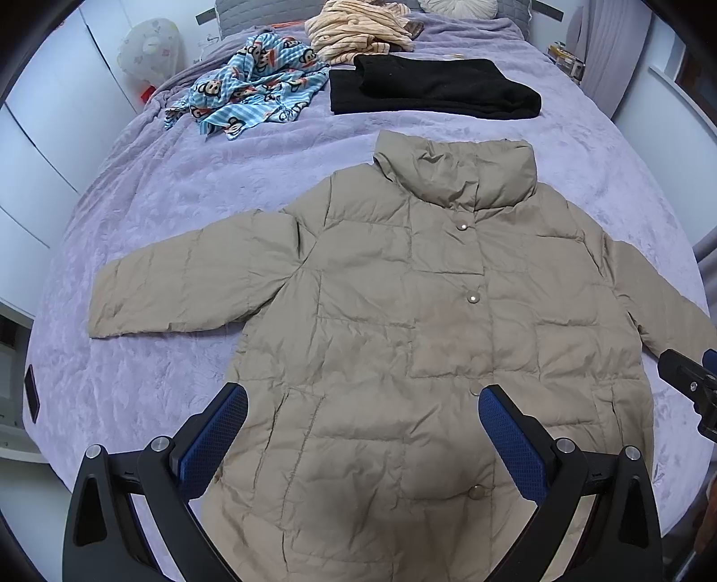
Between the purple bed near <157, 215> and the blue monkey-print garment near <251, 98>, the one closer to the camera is the purple bed.
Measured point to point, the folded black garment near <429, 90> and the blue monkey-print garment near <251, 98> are 0.43 metres apart.
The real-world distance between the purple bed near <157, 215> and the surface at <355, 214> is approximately 0.42 metres.
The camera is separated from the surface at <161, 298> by 0.33 metres.
